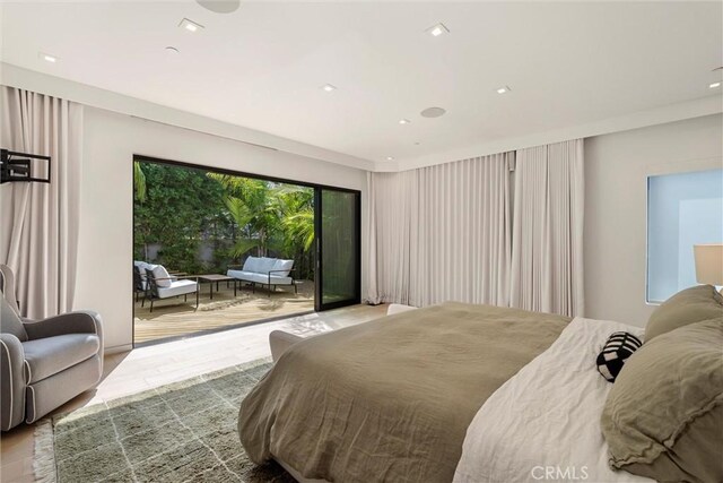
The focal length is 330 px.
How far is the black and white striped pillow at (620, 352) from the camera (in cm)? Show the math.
Opposite edges: (631, 333), (600, 374)
Real size ≈ 21.8 cm
Size in the image = sqrt((631 - 600)^2 + (374 - 333)^2) = 51 px
Distance = focal length * real size / size in the image = 330 * 21.8 / 51 = 141.1 cm
